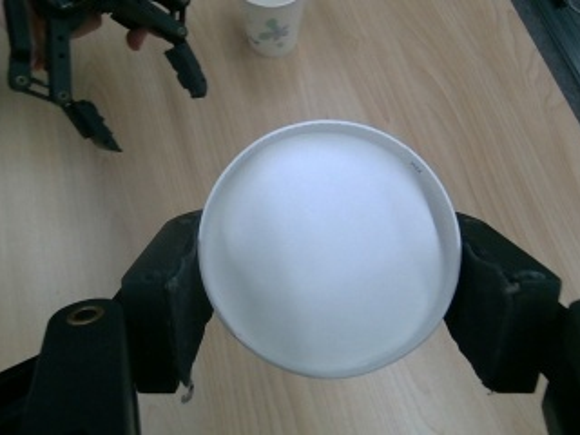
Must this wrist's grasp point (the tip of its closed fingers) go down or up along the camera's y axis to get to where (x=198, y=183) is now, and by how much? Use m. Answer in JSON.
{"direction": "up", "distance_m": 0.039}

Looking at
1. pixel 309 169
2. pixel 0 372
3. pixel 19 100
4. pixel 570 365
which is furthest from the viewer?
pixel 19 100

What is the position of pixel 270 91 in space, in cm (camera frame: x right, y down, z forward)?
(-2.0, -13.1, 41.0)

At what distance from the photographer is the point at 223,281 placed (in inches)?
3.09

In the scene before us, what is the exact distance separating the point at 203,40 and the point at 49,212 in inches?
9.36

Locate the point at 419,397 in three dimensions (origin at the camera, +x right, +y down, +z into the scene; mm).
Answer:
(109, 152, 330)

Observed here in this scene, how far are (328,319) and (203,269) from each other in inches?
1.05

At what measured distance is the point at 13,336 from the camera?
342mm

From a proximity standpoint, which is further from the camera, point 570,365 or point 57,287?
point 57,287

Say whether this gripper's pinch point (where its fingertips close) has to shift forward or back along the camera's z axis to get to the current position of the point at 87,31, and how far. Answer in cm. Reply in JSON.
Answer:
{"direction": "forward", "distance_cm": 18.3}

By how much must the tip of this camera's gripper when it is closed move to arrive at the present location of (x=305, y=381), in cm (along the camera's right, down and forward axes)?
(0.4, 13.3, 22.1)

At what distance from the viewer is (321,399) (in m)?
0.33

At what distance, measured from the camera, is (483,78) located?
416 millimetres

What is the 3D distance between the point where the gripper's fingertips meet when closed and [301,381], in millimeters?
257

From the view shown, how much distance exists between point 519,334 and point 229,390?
306 mm

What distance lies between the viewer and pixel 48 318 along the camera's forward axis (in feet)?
1.14

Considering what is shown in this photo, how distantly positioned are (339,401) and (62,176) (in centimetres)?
33.2

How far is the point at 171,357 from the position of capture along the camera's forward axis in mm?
69

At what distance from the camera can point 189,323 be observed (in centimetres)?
7.5

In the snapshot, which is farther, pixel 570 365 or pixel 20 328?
pixel 20 328

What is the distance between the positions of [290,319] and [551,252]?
37.8 cm

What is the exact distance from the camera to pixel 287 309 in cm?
7.7

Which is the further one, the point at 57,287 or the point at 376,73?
the point at 376,73

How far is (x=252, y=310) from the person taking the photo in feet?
0.25

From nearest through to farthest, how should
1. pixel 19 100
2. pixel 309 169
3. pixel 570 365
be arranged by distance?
pixel 570 365 < pixel 309 169 < pixel 19 100

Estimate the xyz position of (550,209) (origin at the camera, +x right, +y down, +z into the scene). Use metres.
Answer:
(0.250, -0.008, 0.377)

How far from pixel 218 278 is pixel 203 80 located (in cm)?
26.2
